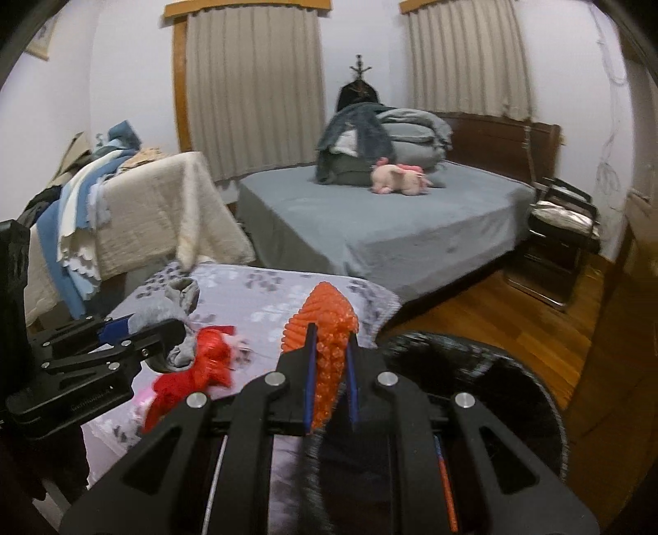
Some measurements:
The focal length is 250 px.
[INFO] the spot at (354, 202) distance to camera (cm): 111.3
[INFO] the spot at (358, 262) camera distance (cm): 79.6
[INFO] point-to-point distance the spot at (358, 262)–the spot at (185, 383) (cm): 62.3
